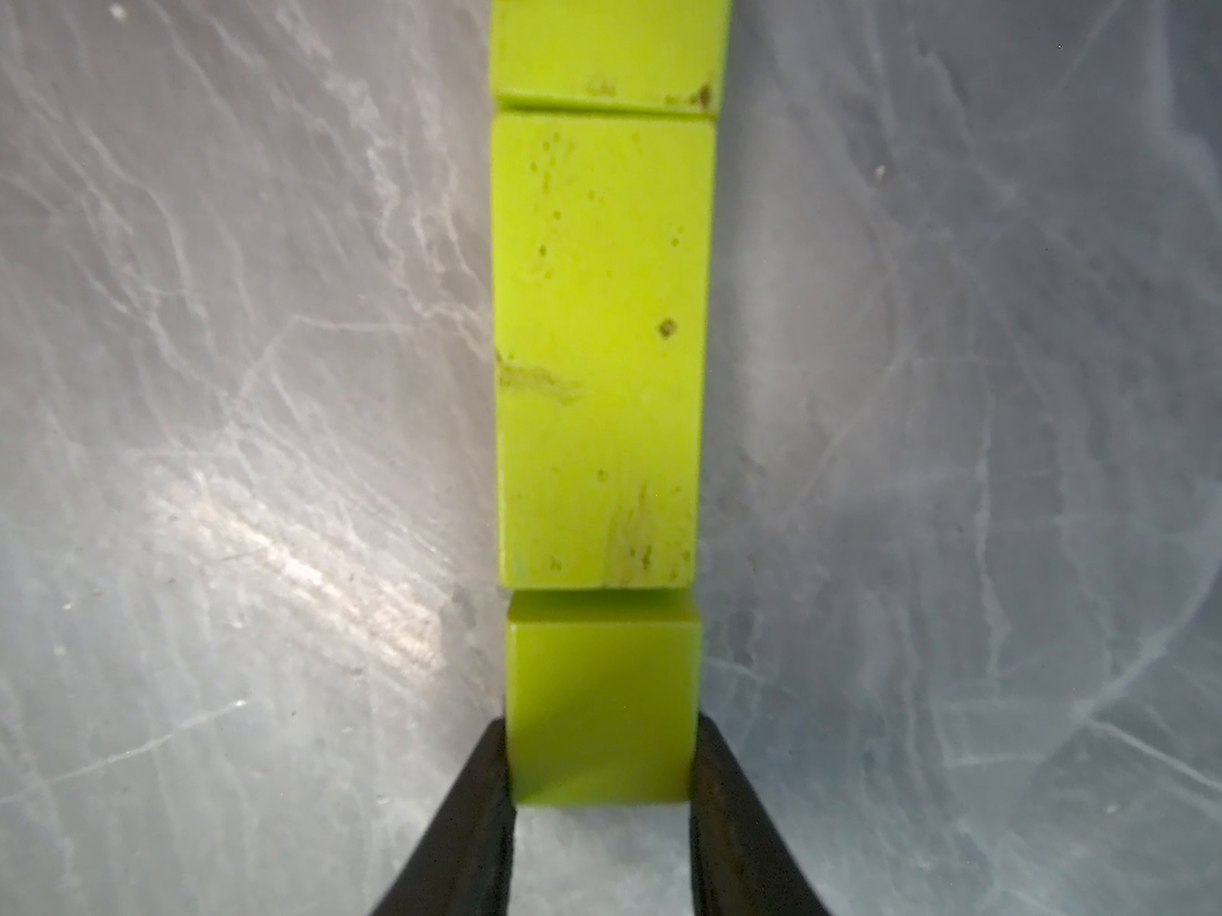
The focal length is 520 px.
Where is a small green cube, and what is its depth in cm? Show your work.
Pixel: (604, 704)
Endpoints: (604, 592), (604, 805)
Apparent span = 805 - 592 = 213 px
True span ≈ 3.3 cm
Depth = focal length × true span / apparent span = 520 × 3.3 / 213 = 8.1 cm
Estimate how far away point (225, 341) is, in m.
0.084
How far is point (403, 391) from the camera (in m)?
0.086
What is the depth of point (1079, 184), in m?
0.085
